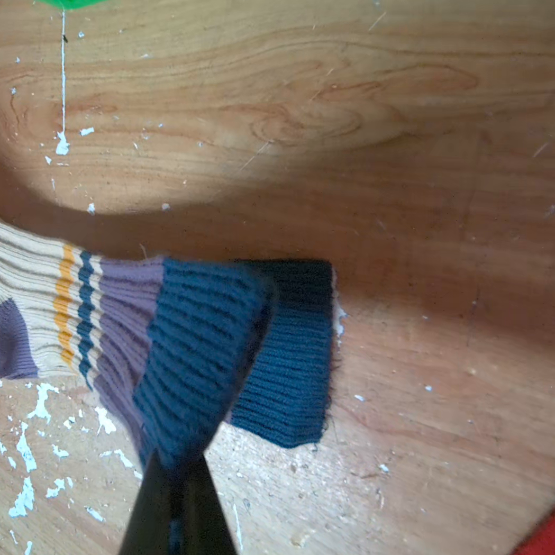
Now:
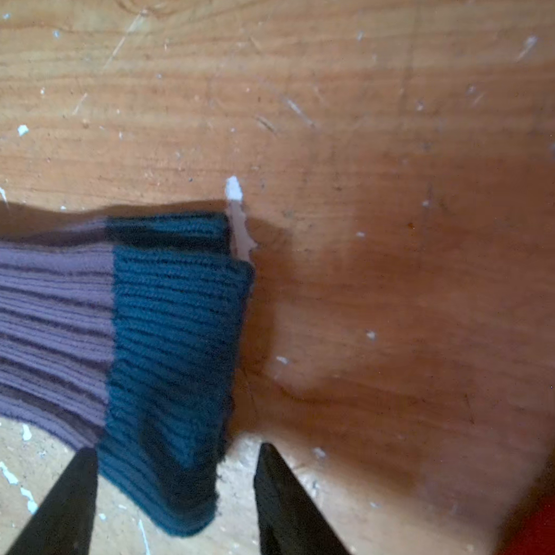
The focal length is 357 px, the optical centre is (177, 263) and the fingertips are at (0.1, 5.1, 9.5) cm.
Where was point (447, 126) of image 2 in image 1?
[492, 253]
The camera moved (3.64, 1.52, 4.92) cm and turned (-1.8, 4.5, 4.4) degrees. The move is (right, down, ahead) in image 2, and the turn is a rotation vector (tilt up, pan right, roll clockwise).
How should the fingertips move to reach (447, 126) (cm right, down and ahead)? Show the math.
Match in image 1: (492, 253)
Lens distortion: small
Without the rotation = (492, 253) rotated by (1.8, -4.5, -4.4) degrees = (444, 221)
Parallax in y = 221 − 126 = 95 px
Pixels from centre = 221 − 263 = -42 px
Depth = (focal length × move down − pixels from centre × move ahead) / parallax = (357 × 1.52 − (-42) × 4.92) / 95 = (542.64 − (-206.64)) / 95 = 749.28 / 95 = 7.9 cm
Right of the camera ≈ 6.0 cm
Down from the camera ≈ -2.8 cm
From the fingertips = (right, down, depth) − fingertips = (6.0, -2.8, 7.9) − (0.1, 5.1, 9.5) = (5.9, -7.9, -1.6) cm
If I closed now, would that point be between the fingertips? no
